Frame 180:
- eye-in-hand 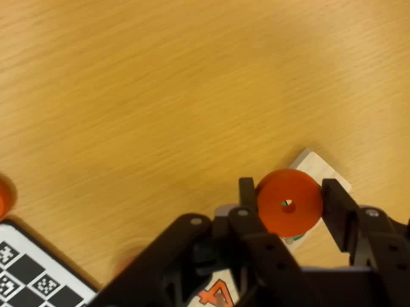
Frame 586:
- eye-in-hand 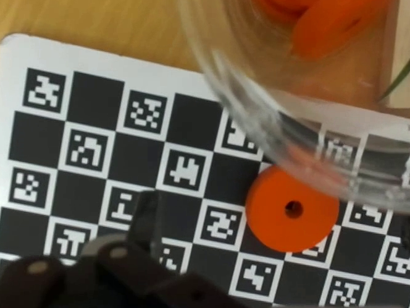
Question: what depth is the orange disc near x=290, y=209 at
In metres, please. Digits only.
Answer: 0.184

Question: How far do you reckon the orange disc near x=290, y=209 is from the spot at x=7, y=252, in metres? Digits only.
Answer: 0.118

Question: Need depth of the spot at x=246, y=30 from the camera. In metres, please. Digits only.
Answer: 0.178

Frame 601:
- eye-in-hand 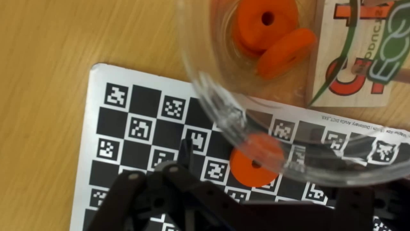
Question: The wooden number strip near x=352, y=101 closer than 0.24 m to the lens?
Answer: yes

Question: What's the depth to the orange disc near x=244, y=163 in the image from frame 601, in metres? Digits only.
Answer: 0.163

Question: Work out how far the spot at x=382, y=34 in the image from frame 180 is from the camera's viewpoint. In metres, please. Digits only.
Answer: 0.233

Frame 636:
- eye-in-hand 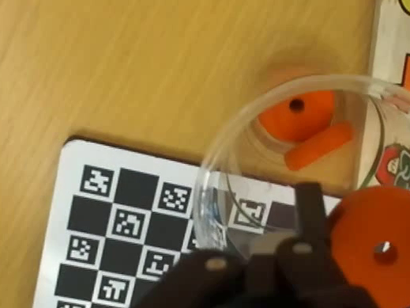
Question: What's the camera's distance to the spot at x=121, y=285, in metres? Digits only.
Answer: 0.322

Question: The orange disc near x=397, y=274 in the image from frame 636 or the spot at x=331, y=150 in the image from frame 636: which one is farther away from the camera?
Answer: spot at x=331, y=150 in the image from frame 636

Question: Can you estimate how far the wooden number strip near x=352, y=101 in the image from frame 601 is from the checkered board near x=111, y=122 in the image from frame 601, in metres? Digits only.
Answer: 0.167

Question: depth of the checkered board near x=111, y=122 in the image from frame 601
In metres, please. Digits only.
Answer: 0.165

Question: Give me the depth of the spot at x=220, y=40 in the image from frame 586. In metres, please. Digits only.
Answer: 0.177

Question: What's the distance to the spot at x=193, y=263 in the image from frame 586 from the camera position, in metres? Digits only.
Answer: 0.192

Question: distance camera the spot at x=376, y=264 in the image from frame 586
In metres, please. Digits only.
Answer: 0.196

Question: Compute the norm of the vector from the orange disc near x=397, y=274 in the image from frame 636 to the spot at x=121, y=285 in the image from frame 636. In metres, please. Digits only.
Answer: 0.191

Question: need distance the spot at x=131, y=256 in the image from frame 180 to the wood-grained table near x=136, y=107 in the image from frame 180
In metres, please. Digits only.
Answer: 0.125

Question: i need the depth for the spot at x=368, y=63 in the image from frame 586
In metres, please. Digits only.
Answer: 0.179

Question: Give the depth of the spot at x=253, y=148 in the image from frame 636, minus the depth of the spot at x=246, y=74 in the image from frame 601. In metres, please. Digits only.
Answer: 0.132

